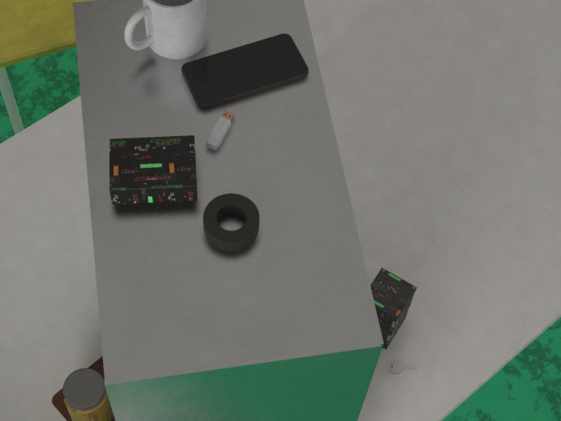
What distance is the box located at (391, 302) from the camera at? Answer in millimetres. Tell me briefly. Around 1597 mm.
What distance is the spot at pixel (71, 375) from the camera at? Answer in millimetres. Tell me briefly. Around 1527 mm.
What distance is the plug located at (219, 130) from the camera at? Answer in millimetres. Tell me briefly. Around 1149 mm.
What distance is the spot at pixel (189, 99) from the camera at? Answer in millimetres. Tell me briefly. Around 1181 mm.
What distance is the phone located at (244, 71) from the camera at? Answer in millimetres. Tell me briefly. Around 1196 mm.
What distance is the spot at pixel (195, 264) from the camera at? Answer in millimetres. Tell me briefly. Around 1074 mm.
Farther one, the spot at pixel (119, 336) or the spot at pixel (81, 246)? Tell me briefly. The spot at pixel (81, 246) is further.
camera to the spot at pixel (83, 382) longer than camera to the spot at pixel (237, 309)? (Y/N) Y
